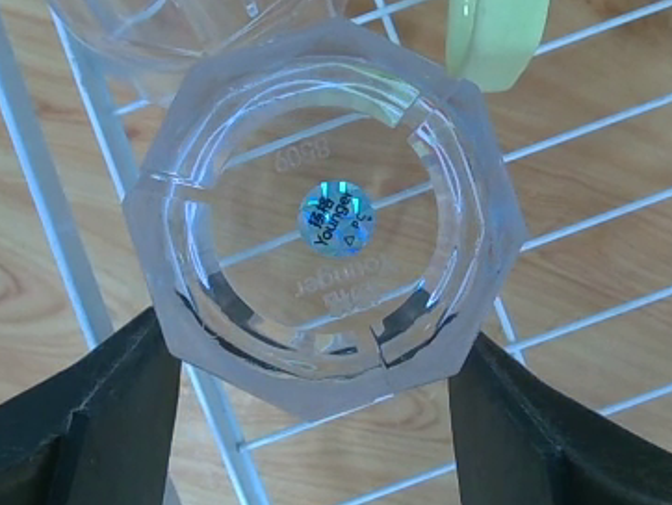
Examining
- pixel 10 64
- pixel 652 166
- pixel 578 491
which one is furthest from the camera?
pixel 652 166

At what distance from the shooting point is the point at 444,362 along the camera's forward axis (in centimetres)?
12.3

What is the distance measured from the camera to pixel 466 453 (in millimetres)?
129

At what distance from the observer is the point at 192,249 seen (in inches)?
4.97

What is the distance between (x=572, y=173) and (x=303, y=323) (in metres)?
0.158

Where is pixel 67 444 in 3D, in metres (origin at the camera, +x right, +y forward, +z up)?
(-0.031, 0.083, -0.022)

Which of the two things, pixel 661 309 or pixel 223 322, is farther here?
pixel 661 309

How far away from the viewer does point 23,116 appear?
5.94 inches

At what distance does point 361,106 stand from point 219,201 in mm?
30

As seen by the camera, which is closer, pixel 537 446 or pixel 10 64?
pixel 537 446

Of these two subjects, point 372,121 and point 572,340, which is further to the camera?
point 572,340

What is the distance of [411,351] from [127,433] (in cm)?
4.8

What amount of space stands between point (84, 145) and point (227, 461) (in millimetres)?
126

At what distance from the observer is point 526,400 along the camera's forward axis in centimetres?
10.3

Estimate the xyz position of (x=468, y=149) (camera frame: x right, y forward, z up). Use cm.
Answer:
(2.3, 12.4, 1.8)

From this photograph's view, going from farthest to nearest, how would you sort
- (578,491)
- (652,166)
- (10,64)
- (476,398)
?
(652,166) → (10,64) → (476,398) → (578,491)

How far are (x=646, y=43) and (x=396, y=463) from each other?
0.562 ft

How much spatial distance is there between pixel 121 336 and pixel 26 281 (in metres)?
0.148

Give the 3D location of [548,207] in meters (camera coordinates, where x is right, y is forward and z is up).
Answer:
(0.074, 0.255, 0.016)

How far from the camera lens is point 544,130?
0.836 feet

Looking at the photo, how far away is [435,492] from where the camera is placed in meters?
0.256

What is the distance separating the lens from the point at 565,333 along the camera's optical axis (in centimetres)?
25.5

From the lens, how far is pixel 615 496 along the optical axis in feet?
0.216
